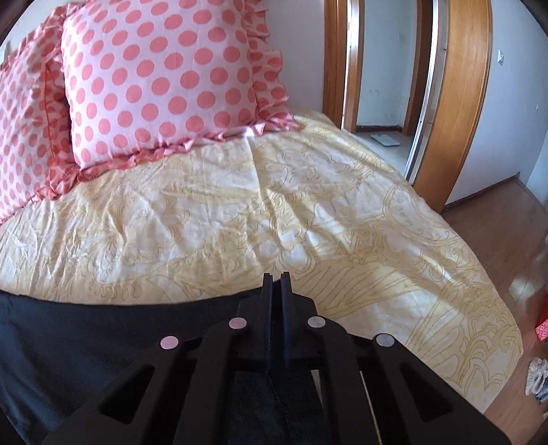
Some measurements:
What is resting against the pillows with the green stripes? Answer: The pillows have pink polka dots rather than green stripes, and nothing is resting against them apart from each other and the bed.
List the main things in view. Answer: bed, polka-dot pillows, dark cloth, black gripper, doorway, wooden door frame, wall, floor
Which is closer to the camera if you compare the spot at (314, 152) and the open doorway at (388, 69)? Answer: The spot at (314, 152) is the nearer one.
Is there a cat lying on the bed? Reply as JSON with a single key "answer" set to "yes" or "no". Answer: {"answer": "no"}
